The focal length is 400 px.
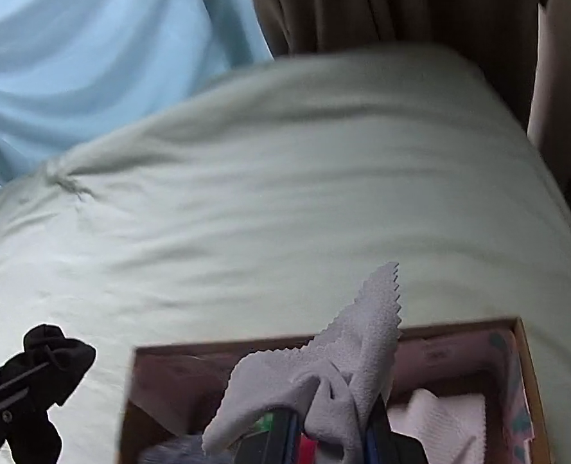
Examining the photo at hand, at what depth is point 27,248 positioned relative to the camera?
2.169 feet

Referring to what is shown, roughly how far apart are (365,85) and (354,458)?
57.1 centimetres

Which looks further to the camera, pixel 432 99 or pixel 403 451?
pixel 432 99

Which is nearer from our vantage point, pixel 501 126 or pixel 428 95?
pixel 501 126

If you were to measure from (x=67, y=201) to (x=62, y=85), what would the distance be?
1.523 feet

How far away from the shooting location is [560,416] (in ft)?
0.792

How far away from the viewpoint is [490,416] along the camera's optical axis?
0.851 ft

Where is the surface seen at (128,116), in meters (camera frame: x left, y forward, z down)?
(0.448, 1.029, -0.341)

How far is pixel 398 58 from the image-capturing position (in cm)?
58.2

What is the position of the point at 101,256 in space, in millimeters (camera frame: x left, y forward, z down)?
(284, 561, 27)

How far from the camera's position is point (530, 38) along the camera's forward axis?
57.8 cm

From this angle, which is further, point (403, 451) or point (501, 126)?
point (501, 126)

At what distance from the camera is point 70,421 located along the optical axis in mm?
401

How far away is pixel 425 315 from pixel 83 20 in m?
1.006

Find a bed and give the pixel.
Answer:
(262, 226)

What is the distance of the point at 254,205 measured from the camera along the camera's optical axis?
509 mm

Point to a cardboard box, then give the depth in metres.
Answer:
(528, 383), 0.197 metres

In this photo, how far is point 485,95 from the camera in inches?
19.93

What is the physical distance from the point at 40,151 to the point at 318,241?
1.092 meters
